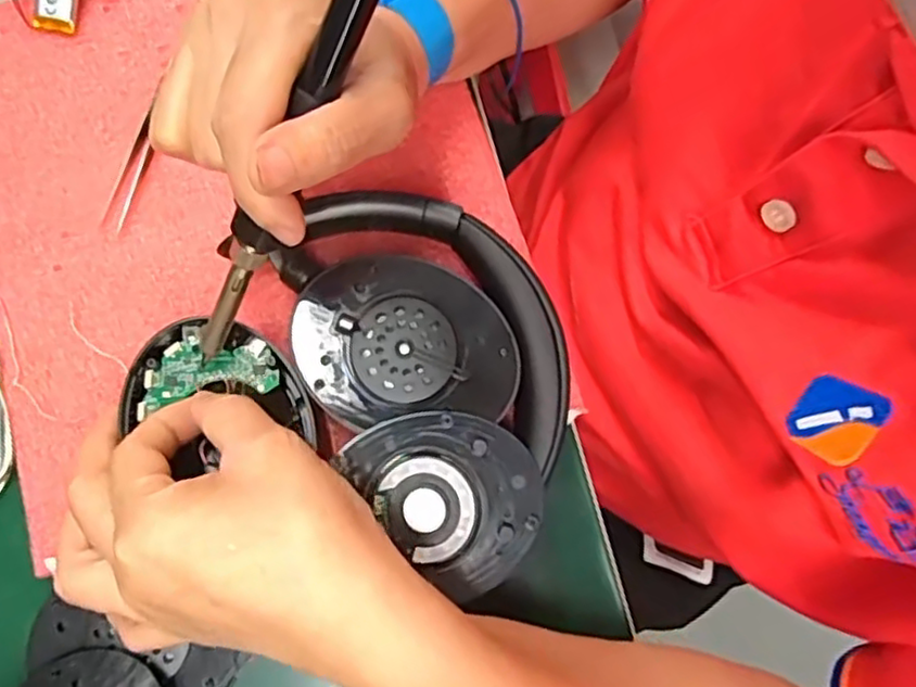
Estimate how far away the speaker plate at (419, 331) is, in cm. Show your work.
Edge pixels: (291, 345), (518, 345)
True size: about 8.9 cm
Size in pixels = 518 - 291 = 227 px
Focal length: about 730 px
Depth = focal length * true size / size in pixels = 730 * 8.9 / 227 = 28.6 cm
